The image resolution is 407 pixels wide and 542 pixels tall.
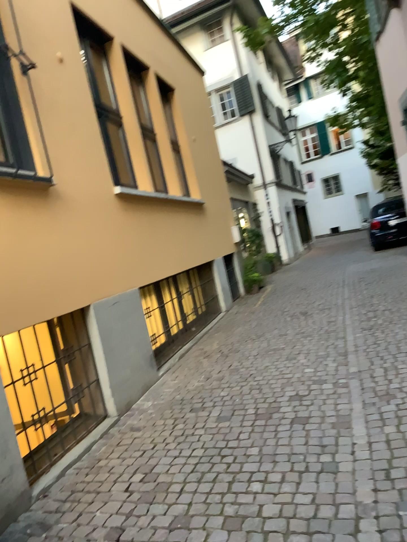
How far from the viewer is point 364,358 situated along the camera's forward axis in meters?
4.17

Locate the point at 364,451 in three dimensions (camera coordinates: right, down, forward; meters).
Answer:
(0.94, 1.08, 2.63)

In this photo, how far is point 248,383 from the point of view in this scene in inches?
165

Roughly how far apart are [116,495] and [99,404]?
135cm

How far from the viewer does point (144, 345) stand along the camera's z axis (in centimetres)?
485

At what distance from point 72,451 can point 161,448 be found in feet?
2.27

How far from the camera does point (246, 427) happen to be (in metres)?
3.24

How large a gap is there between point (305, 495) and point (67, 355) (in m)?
2.26

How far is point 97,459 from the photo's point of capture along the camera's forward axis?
3.21 m

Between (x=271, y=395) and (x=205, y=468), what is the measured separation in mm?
1137

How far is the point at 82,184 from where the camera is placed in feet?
13.9

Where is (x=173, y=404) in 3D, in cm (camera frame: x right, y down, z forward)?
(-25, 124, 402)

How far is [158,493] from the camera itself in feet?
8.54

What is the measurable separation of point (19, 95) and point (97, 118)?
4.43ft

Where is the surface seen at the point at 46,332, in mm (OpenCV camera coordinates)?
(-1264, 547, 3680)

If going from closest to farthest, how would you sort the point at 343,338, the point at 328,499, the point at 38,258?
1. the point at 328,499
2. the point at 38,258
3. the point at 343,338

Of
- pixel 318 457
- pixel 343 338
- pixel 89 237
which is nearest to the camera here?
pixel 318 457

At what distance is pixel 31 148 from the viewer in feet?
11.8

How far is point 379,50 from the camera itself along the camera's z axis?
6.84 feet

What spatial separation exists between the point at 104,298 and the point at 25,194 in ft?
4.08

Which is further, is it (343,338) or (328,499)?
(343,338)

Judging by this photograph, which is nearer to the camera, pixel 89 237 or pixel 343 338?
pixel 89 237

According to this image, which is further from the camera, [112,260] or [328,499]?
[112,260]
